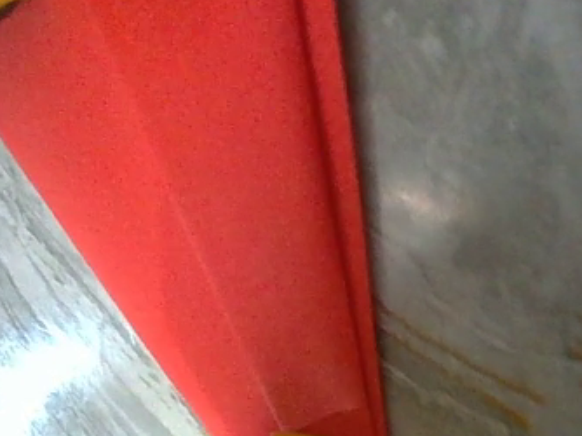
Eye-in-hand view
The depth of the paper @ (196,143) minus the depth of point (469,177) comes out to 2.1 centimetres.
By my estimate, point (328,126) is 6.9 centimetres from the camera.
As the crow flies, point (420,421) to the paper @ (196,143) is 4.1 centimetres.
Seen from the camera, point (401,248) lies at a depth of 6.9 centimetres.
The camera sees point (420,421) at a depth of 7.6 centimetres.
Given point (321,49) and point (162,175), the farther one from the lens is point (162,175).
